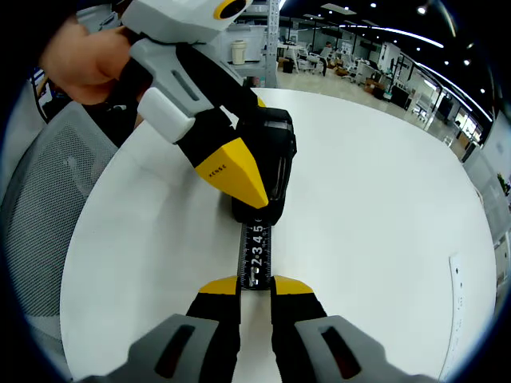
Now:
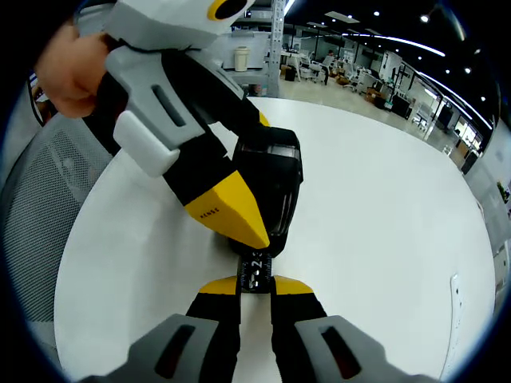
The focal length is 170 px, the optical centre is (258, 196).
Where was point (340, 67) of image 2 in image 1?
[338, 58]
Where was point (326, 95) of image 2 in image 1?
[324, 86]
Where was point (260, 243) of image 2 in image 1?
[261, 202]
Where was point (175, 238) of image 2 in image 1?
[182, 215]
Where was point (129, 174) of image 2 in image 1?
[136, 161]
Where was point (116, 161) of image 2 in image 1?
[122, 151]
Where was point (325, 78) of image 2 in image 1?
[323, 69]
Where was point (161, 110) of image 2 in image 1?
[179, 89]
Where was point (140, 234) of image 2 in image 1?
[149, 214]
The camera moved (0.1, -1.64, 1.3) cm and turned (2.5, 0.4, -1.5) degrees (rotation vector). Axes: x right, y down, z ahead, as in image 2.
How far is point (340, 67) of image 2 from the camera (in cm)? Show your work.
Match in image 1: (338, 58)
Lens distortion: too large to triangulate
Estimated depth ≈ 373.2 cm
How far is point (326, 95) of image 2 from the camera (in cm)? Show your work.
Match in image 1: (324, 86)
Lens distortion: too large to triangulate
Estimated depth ≈ 285.4 cm
